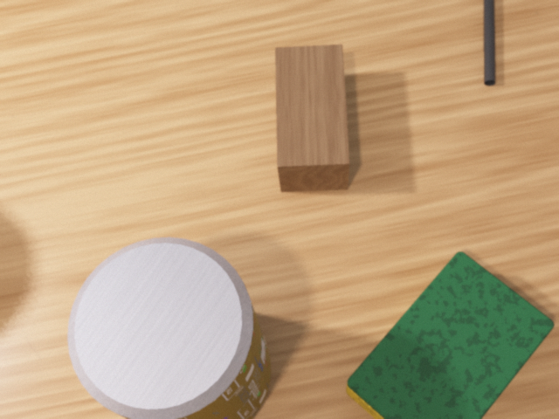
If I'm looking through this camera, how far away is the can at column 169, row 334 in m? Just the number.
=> 0.292
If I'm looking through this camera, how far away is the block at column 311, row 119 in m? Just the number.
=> 0.410
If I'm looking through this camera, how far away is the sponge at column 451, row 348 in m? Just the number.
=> 0.363
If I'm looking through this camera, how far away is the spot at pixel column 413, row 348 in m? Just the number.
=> 0.364
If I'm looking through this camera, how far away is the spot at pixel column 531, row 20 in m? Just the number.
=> 0.466
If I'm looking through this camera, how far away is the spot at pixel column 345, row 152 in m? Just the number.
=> 0.401
